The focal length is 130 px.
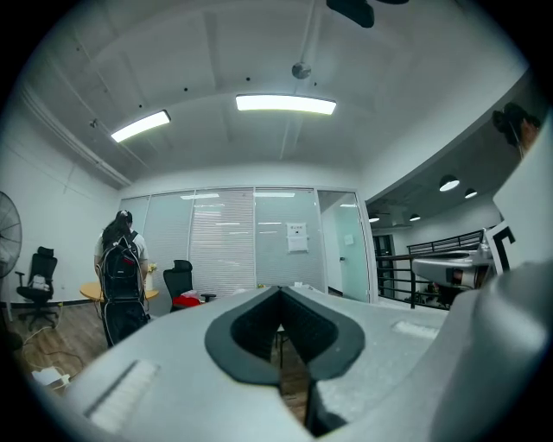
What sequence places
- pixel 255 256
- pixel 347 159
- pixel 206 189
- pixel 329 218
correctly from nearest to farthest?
pixel 255 256 < pixel 206 189 < pixel 347 159 < pixel 329 218

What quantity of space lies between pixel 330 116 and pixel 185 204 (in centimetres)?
308.2

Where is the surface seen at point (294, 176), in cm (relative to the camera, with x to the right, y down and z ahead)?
(28.8, -85.6, 229.9)

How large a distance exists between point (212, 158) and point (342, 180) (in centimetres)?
260.8

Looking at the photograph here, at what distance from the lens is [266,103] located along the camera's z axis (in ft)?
3.884

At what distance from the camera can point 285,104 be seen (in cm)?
120.8

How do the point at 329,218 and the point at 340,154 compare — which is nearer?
the point at 340,154

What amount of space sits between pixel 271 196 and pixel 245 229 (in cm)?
69.9

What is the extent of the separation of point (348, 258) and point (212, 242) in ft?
8.919

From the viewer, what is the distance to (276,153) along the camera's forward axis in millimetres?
2398

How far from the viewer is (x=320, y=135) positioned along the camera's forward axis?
2.327 meters

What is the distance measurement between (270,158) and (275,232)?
4.727 ft

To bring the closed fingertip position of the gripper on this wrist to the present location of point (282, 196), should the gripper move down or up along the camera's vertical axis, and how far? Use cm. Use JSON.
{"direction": "up", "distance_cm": 51.0}

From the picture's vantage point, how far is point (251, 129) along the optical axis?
87.73 inches

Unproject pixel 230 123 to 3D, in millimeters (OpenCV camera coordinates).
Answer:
(-915, -1890, 2041)

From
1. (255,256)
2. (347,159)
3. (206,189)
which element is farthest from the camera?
(347,159)

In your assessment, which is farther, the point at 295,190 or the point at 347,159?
the point at 347,159

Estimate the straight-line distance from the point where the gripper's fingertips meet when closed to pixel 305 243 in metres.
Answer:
1.976

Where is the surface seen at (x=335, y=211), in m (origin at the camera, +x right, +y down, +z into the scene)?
(1.452, -0.307, 3.149)

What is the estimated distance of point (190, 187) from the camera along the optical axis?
2.066 meters

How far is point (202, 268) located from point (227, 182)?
147.7 centimetres

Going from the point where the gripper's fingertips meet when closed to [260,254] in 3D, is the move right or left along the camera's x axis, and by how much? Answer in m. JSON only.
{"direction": "left", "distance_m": 0.277}

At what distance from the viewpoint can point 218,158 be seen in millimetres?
2261

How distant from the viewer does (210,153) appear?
2.281 meters

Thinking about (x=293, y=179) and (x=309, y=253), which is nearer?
(x=309, y=253)

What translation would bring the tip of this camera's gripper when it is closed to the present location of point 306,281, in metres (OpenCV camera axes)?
(0.417, 0.849, 1.765)

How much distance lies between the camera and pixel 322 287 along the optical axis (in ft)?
6.160
